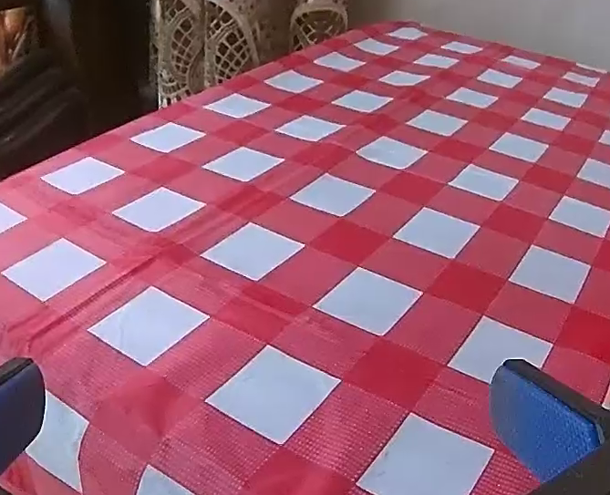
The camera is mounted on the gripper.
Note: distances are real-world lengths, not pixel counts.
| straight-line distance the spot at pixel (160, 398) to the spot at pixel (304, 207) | 13.6 cm |
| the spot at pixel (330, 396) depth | 21.9 cm |
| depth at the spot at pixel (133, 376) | 22.1 cm |
